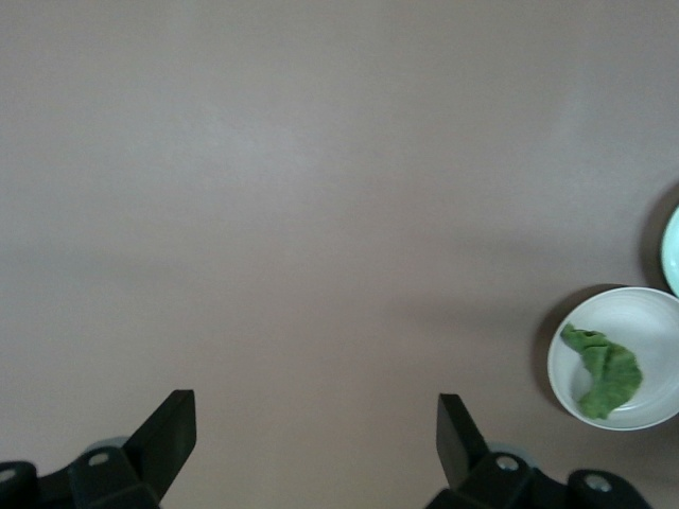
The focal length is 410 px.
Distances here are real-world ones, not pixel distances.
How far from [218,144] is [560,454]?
0.651 meters

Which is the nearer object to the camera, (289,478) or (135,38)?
(135,38)

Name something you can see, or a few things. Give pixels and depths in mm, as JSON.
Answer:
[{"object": "dark green lettuce", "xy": [607, 371], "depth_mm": 532}, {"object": "pale pink-beige plate", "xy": [637, 302], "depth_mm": 530}]

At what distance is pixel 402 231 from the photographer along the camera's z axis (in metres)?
0.555

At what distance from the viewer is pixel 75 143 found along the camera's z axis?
57.2cm

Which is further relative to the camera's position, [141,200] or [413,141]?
[141,200]

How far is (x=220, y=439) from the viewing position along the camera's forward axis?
2.054 ft

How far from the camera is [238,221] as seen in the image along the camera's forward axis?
0.571 metres

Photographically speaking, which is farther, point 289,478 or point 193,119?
point 289,478

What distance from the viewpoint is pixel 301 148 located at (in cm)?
54.9

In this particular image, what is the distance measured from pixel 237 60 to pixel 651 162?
549 mm

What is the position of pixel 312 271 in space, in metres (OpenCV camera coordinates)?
(-0.042, 0.018, 0.574)

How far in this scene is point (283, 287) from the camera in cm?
58.1

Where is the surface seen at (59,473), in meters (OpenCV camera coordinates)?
(-0.075, 0.057, 0.108)

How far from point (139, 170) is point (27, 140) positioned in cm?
16.9

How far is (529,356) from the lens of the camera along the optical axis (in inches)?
22.34

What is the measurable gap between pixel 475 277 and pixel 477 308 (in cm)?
4.3

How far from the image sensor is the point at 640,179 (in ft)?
1.706
